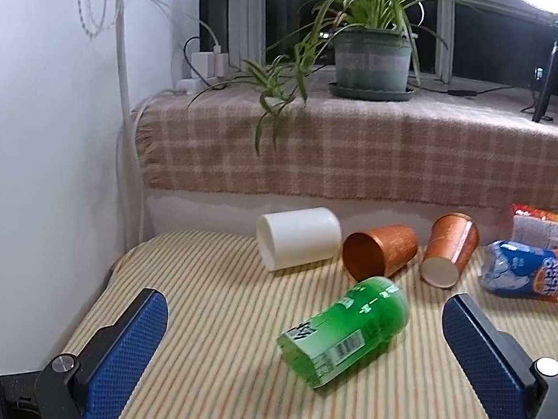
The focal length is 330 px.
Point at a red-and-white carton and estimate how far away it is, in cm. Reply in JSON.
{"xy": [539, 227], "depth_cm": 38.9}
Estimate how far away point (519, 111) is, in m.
0.555
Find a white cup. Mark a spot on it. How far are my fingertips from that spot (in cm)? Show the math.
Where the fingertips would meet: at (300, 287), depth ≈ 13.1 cm
White cup: at (299, 238), depth ≈ 41.2 cm
Forward = object depth − fingertip depth = 41.2 − 13.1 = 28.1 cm
Right of the fingertips ≈ -0.2 cm
Down from the fingertips ≈ 1.2 cm
Distance = √(forward² + right² + down²) = √(28.1² + (-0.2)² + 1.2²) = 28.1 cm
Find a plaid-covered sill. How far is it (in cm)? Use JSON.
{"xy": [387, 150], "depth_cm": 45.5}
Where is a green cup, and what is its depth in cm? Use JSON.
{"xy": [346, 337], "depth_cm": 26.7}
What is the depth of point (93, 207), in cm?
42.2
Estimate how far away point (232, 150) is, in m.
0.479
